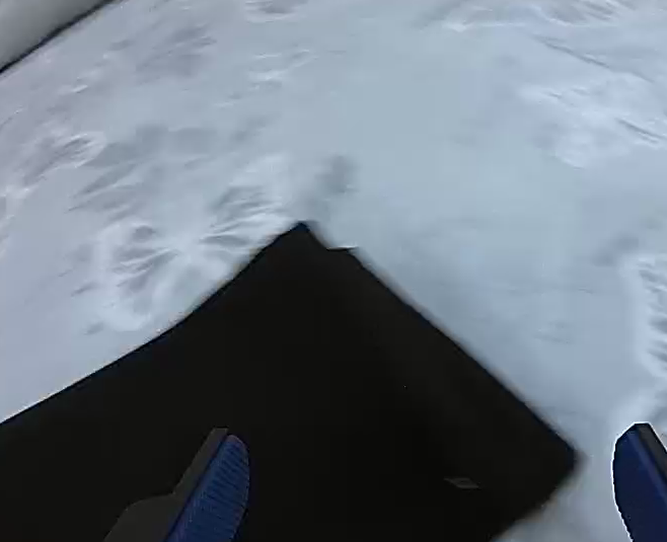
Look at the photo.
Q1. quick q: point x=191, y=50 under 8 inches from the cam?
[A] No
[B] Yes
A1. [A]

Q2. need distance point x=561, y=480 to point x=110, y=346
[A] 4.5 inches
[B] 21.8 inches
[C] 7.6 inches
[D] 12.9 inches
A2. [C]

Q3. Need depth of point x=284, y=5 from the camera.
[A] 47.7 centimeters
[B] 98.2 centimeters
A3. [A]

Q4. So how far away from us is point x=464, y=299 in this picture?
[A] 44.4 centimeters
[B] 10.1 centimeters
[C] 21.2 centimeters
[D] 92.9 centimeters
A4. [C]

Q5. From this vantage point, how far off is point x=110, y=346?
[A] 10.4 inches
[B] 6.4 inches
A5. [A]

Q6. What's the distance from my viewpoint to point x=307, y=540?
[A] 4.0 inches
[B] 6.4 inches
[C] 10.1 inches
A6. [B]

